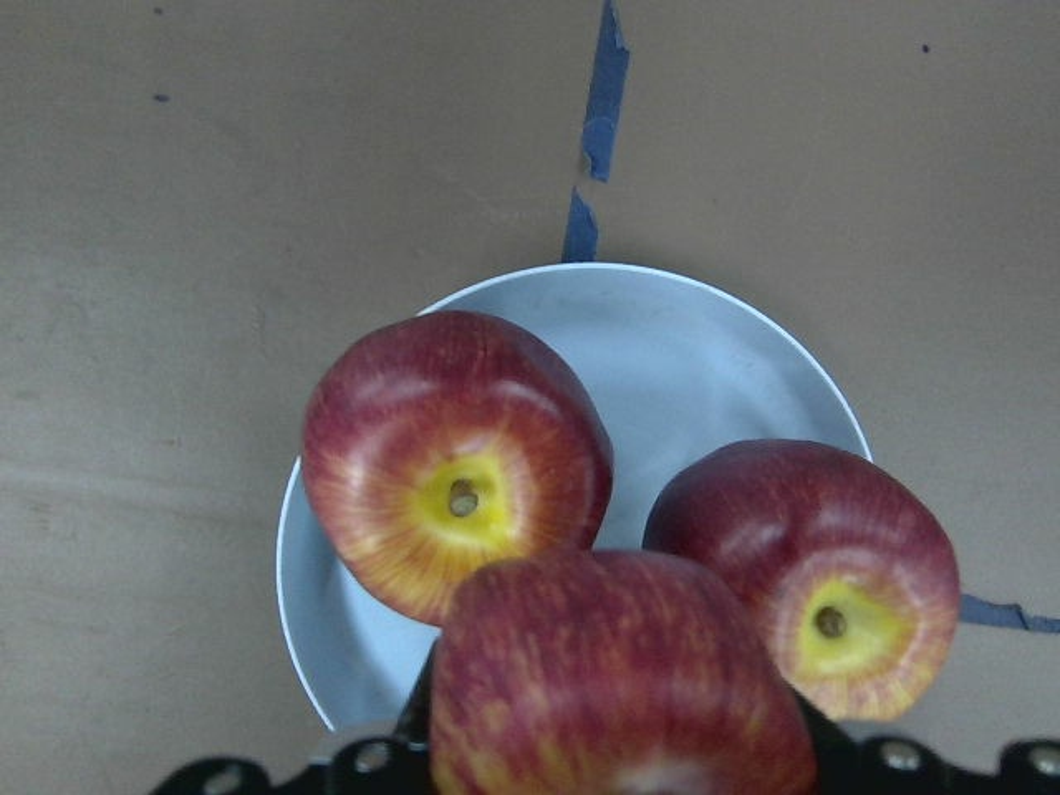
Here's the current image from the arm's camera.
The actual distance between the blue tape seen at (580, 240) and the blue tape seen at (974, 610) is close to 7.3 inches.
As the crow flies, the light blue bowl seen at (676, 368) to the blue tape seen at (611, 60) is 3.7 inches.
